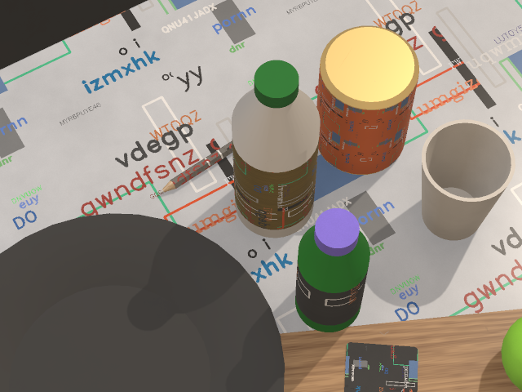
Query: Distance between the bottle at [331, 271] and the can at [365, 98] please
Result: 137 millimetres
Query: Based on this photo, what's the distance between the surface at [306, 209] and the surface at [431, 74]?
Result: 180 millimetres
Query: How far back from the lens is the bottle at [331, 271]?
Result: 843 millimetres
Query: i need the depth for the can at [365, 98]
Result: 898 millimetres
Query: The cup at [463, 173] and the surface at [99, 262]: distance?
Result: 293 millimetres
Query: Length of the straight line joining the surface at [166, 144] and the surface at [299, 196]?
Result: 145 millimetres
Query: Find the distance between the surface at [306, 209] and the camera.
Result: 949 millimetres
